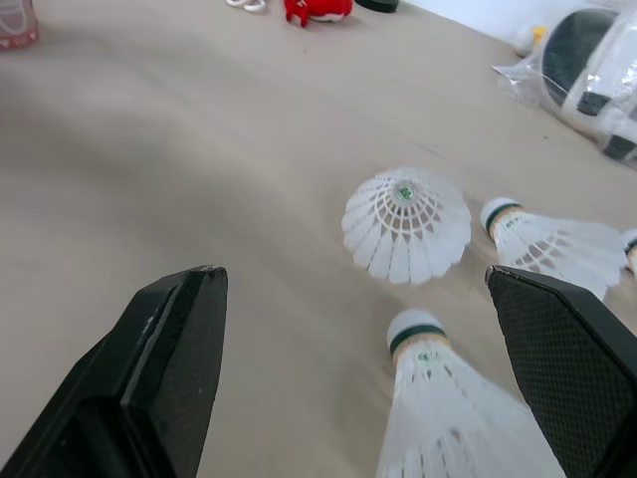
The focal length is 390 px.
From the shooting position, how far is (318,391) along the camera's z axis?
5.60 inches

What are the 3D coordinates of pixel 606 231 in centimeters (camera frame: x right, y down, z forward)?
(15.0, -0.5, 20.2)

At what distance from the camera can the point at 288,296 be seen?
0.170 meters

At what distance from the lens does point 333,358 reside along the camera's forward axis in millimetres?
153

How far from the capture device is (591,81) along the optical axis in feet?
1.192

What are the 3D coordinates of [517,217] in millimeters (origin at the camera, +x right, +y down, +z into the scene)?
(111, -13, 218)

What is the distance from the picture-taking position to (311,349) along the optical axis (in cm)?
15.4

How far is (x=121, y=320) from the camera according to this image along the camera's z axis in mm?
65

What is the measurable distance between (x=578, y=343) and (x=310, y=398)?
95 mm

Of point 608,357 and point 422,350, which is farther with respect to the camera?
point 422,350

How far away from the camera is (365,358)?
15.6 centimetres

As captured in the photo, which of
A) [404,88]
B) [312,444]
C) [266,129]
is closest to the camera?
[312,444]

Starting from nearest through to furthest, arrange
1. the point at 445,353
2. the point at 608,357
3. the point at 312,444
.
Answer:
the point at 608,357 < the point at 312,444 < the point at 445,353

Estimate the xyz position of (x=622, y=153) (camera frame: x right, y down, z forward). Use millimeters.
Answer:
(273, -78, 347)

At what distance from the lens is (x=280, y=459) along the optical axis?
122 mm

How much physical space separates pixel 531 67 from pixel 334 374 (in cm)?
45.8

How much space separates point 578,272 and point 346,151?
149 mm

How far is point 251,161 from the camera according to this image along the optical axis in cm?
23.0

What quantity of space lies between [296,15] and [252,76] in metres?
0.169

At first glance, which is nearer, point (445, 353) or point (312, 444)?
point (312, 444)

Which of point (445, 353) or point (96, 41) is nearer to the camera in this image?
point (445, 353)

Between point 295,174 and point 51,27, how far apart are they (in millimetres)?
246

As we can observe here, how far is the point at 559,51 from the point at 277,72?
29.1 centimetres
